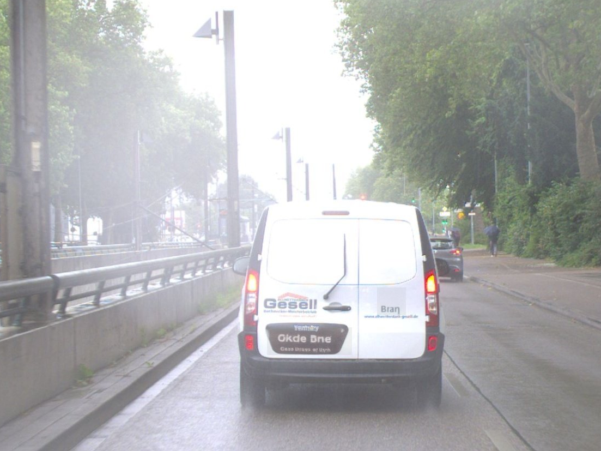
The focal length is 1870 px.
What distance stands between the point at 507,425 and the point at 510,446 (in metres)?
1.63

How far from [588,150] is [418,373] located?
6139 cm

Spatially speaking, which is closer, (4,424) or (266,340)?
(4,424)

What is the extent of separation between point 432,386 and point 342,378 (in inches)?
29.2

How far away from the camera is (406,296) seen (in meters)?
15.0

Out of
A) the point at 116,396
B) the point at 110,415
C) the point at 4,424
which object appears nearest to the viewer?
the point at 4,424

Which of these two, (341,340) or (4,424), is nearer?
(4,424)

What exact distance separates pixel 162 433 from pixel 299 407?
2453 millimetres

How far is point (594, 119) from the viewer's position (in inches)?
2868

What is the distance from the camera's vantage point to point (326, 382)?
1499 cm

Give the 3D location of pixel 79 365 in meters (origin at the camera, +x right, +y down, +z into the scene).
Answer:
(-1.90, 1.19, 16.17)

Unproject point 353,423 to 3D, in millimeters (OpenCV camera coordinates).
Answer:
(428, 1577, 14942)

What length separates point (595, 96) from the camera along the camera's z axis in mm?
72676

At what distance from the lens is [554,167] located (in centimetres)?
7716

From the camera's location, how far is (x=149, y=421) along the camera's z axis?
15.0 meters

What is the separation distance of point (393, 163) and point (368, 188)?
0.28 m

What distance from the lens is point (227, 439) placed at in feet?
44.3

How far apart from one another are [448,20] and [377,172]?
2357 inches

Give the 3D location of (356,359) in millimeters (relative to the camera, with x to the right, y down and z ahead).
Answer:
(453, 1073, 15010)

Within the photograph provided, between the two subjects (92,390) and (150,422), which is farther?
(92,390)

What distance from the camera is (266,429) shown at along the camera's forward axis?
49.0 feet

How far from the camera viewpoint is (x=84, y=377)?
16474 mm

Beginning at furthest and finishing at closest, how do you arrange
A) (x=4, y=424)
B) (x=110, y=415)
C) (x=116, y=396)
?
(x=116, y=396)
(x=110, y=415)
(x=4, y=424)
